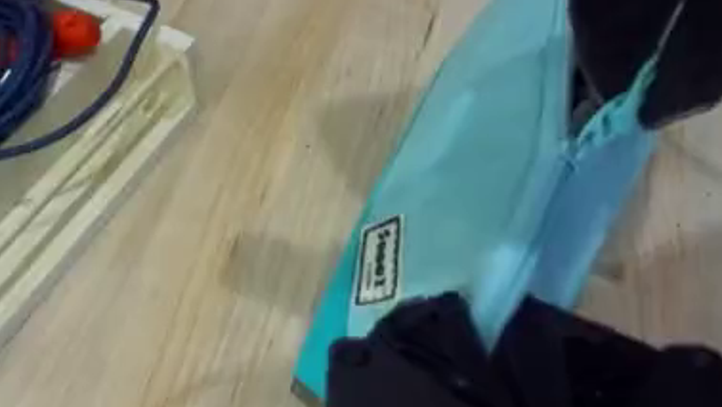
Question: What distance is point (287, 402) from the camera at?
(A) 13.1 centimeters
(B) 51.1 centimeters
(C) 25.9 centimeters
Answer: (C) 25.9 centimeters

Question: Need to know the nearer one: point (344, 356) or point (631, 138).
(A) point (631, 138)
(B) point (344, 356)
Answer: (B) point (344, 356)

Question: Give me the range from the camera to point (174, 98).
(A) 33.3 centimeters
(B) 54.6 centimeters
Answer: (A) 33.3 centimeters

